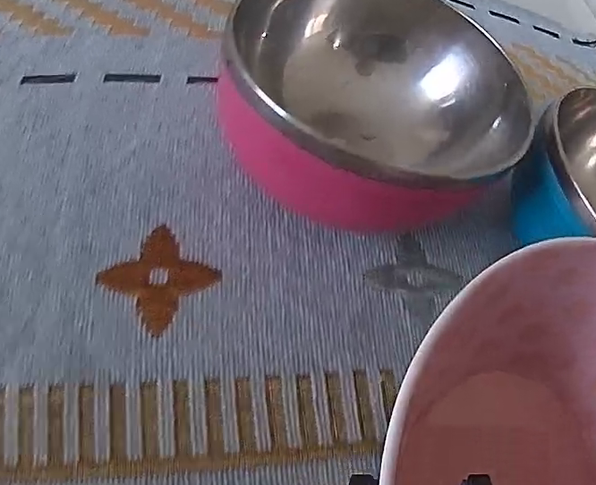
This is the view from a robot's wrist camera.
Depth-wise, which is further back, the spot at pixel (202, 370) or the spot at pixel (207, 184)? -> spot at pixel (207, 184)
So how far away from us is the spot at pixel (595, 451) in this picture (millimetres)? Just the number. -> 166
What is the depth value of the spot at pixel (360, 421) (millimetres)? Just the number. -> 180
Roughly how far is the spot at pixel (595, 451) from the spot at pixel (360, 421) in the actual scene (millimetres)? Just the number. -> 88
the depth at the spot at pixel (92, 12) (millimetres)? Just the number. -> 258
